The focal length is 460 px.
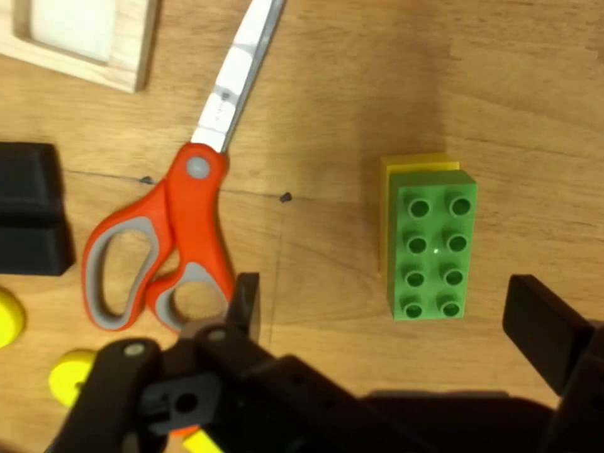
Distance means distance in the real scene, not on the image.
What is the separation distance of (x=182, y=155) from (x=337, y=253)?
0.304 ft

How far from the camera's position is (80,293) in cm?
25.2

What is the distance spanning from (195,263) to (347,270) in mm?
80

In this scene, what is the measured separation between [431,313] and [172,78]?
157 mm

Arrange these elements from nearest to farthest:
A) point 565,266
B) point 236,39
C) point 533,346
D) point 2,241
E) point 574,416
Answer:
point 574,416 → point 533,346 → point 236,39 → point 2,241 → point 565,266

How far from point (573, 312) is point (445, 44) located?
127mm

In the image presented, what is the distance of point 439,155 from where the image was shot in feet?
0.72

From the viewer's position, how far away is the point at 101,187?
229 millimetres

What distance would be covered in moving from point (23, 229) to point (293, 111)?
142 millimetres

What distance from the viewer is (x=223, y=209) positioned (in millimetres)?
233

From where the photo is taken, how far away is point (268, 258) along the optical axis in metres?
0.24

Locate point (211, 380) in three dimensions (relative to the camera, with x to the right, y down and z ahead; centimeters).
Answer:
(-2.1, 3.6, 10.9)

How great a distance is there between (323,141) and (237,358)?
0.14 metres

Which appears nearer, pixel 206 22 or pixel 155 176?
pixel 206 22

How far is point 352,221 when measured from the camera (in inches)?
9.28

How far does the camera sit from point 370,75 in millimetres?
207

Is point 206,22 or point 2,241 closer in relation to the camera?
point 206,22

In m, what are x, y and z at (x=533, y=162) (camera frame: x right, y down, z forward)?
(0.111, -0.031, 0.223)

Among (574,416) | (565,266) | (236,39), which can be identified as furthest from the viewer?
(565,266)

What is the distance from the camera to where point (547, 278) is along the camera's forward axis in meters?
0.25

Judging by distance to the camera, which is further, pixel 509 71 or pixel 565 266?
pixel 565 266

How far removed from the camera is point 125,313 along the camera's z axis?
0.25m

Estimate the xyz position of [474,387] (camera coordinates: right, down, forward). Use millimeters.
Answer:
(103, 97, 277)
